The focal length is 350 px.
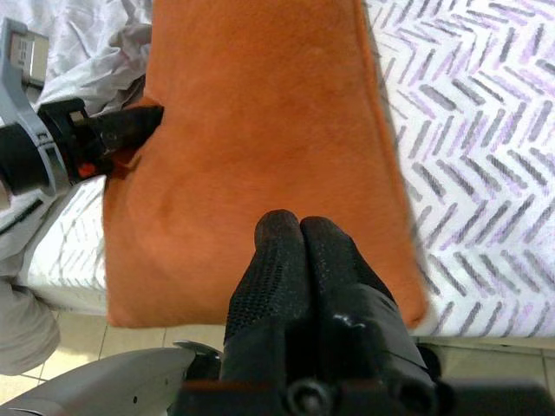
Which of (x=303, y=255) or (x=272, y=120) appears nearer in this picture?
(x=303, y=255)

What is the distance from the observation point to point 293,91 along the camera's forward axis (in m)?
0.216

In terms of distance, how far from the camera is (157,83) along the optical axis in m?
0.309

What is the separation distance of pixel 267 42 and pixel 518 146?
18.5cm

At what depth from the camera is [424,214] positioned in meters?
0.249

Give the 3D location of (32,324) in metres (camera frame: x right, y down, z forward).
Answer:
(-0.356, 0.175, 0.500)

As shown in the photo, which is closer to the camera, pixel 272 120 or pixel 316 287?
pixel 316 287

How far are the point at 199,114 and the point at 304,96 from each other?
7.0cm

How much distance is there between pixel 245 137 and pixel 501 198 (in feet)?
0.579

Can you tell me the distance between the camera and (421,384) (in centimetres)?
5.3

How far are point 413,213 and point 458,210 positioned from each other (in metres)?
0.030

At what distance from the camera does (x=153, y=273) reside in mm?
229

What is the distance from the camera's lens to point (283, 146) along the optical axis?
8.15 inches

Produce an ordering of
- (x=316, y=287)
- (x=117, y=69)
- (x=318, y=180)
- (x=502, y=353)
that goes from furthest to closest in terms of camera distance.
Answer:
(x=502, y=353) → (x=117, y=69) → (x=318, y=180) → (x=316, y=287)

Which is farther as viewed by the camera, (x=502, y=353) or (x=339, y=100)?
(x=502, y=353)

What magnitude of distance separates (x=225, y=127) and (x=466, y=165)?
6.76 inches

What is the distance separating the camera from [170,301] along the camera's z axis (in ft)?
0.756

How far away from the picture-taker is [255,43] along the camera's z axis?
0.227 metres

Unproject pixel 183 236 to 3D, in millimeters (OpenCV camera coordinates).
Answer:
(-58, 20, 215)

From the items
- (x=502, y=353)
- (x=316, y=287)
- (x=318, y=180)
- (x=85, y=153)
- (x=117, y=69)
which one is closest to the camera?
(x=316, y=287)

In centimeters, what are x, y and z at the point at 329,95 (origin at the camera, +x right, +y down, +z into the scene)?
(3.2, -6.8, 21.7)

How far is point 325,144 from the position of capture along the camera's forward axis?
206mm

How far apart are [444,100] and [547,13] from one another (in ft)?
0.315
